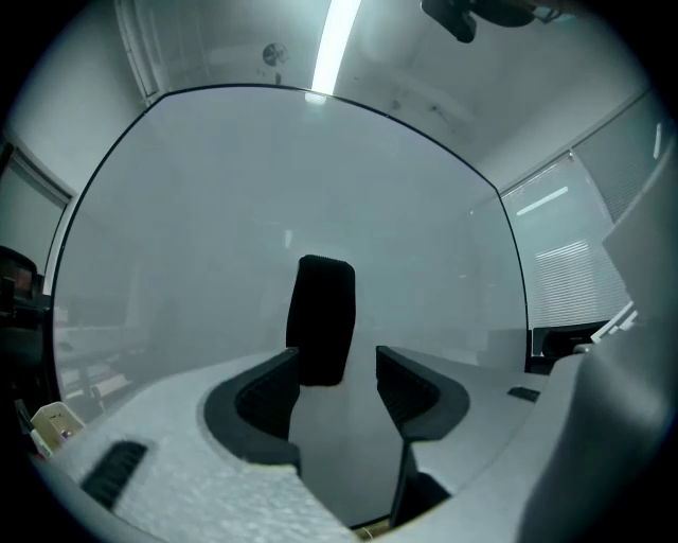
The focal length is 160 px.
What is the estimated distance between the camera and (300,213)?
171 mm

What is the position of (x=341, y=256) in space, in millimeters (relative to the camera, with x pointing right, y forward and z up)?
(2, 172, 15)

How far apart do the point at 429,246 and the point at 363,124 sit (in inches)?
10.97

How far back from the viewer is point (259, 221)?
15.5cm

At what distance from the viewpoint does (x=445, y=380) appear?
0.051m

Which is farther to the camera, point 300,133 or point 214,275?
point 300,133

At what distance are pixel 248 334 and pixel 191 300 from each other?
0.215 feet

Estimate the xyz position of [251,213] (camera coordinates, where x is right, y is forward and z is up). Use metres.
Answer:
(-0.095, 0.155, 0.061)

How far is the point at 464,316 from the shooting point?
21.0 cm

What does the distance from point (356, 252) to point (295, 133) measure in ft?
0.709

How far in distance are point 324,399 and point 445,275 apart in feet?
0.743

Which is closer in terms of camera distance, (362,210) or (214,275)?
(214,275)

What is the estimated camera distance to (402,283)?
0.187 m

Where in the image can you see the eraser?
(324, 319)

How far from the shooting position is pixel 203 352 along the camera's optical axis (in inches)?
4.35

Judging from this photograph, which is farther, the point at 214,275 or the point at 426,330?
the point at 426,330

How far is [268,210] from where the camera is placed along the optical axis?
0.528 ft

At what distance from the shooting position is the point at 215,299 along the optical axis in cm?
12.6
